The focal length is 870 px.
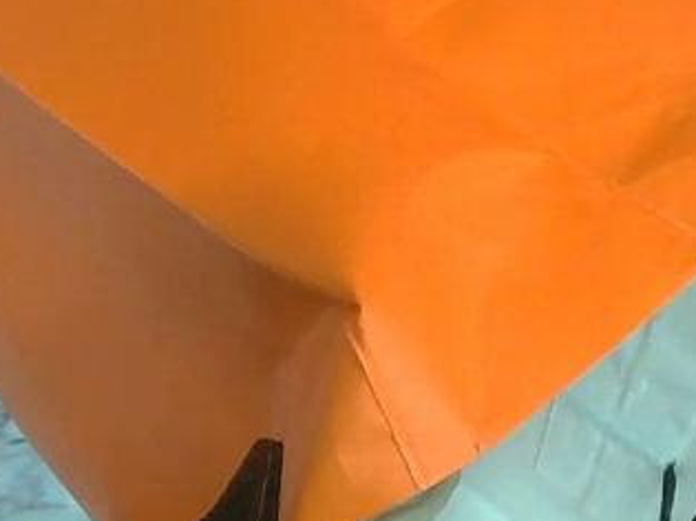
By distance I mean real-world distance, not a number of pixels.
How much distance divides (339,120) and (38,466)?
1.016ft

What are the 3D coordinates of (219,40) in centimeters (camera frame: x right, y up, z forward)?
(-2.1, 3.5, 14.2)

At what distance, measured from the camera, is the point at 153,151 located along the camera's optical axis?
0.126 m

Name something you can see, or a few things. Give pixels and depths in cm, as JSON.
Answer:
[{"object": "orange paper", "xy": [321, 144], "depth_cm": 12.4}]

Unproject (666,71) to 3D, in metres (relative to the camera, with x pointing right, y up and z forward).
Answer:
(0.049, 0.029, 0.139)

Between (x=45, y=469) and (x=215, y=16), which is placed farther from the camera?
(x=45, y=469)

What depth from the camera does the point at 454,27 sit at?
14.8 cm

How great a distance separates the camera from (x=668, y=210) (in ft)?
0.381

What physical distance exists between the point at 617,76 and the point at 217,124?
63 mm

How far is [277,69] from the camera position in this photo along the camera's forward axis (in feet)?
0.450

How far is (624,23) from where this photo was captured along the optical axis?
150mm

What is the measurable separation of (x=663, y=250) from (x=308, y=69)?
0.060 m

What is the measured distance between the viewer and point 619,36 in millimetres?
147

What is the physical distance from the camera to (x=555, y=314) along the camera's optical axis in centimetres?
10.4

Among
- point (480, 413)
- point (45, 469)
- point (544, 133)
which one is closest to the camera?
point (480, 413)

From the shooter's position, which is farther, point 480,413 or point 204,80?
point 204,80

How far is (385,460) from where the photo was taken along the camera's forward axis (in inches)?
3.60
